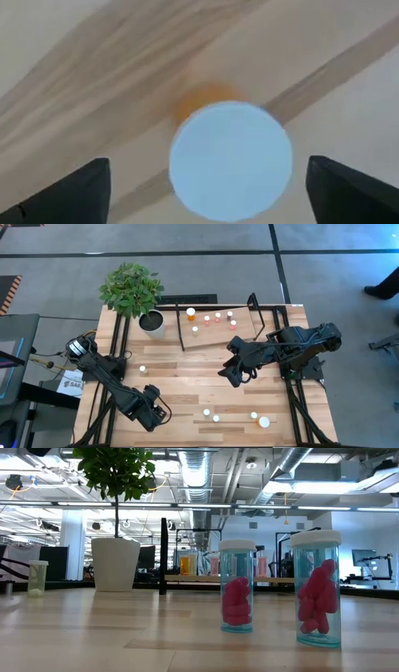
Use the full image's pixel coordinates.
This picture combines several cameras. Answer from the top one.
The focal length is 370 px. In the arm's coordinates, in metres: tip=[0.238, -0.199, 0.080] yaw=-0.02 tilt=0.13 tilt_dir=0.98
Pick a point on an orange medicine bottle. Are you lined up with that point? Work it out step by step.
Orange medicine bottle: at (231, 158)
Going straight down, the gripper lands at: (200, 151)
Error right in the image ~ 0.011 m
Error up in the image ~ -0.003 m
Image right, in the arm's axes = (cos(yaw), sin(yaw)) = (cos(-0.02), sin(-0.02)) = (1.000, -0.020)
Image up, in the arm's axes = (-sin(yaw), cos(yaw)) = (0.020, 1.000)
Move = error right * image right + error up * image up = 0.011 * (1.000, -0.020) + (-0.003) * (0.020, 1.000) = (0.011, -0.003) m
Target = tip + move = (0.238, -0.199) + (0.011, -0.003) = (0.249, -0.202) m
Length of the move = sqrt(0.011**2 + (-0.003)**2) = 0.011 m
Lined up (within 0.02 m)? 0.011 < 0.02, so yes
